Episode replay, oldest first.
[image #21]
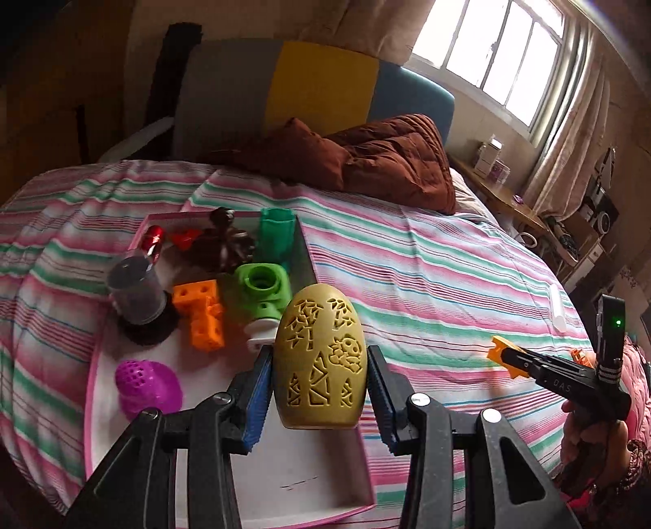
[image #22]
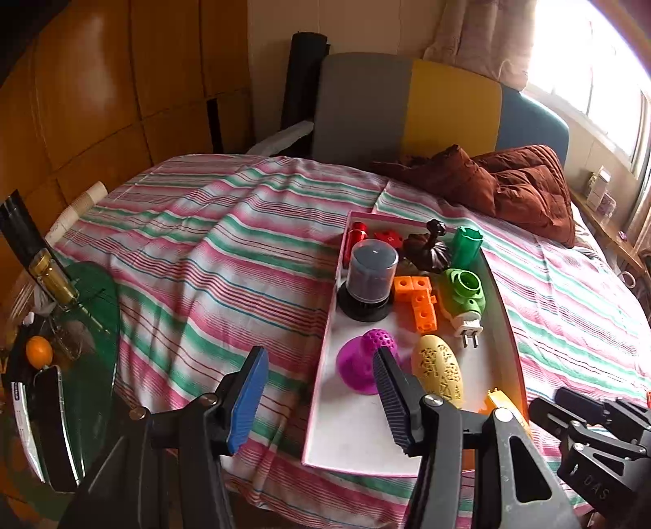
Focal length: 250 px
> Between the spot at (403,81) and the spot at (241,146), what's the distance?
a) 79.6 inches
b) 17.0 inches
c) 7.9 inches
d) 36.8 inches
d
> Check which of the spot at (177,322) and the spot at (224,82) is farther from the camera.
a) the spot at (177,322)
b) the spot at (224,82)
b
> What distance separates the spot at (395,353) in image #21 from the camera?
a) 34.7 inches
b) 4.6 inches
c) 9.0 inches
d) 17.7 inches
c
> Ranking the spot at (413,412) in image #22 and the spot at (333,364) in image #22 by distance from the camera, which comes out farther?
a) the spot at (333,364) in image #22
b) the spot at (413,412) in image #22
a
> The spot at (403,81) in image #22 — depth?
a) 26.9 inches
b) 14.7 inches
a
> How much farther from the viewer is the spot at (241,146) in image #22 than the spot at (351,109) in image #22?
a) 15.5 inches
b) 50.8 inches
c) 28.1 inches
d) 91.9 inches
a
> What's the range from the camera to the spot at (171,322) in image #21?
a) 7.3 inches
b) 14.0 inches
a
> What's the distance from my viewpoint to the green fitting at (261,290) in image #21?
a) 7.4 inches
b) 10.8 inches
a
